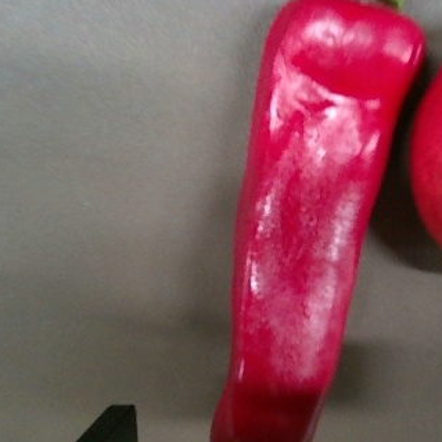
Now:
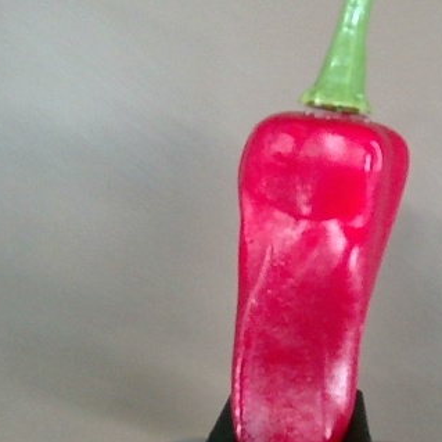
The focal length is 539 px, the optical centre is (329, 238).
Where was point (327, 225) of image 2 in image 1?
moved
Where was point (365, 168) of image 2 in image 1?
moved
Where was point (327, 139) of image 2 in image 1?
moved
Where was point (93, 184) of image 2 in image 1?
out of view
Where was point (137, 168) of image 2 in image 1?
out of view
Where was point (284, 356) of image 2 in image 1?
moved
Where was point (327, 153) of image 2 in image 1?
moved
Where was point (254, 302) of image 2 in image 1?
moved
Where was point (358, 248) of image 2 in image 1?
moved
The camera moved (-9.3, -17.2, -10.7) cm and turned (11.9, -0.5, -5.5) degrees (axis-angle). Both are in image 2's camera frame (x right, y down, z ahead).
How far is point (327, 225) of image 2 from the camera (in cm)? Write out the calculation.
In image 1: it moved, so can't triangulate
Estimated depth: about 10.8 cm
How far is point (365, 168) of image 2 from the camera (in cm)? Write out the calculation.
In image 1: it moved, so can't triangulate
Estimated depth: about 10.5 cm
